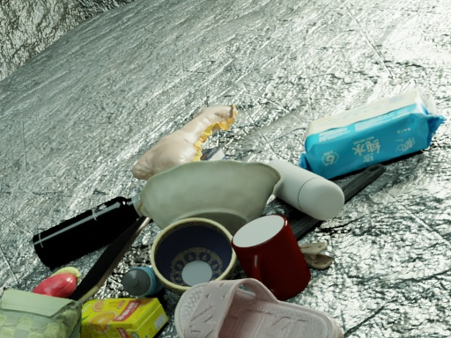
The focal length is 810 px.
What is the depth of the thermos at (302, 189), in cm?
111.8
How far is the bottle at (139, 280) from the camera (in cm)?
109.0
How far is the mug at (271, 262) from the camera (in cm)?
97.9
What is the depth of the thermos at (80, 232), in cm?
138.7
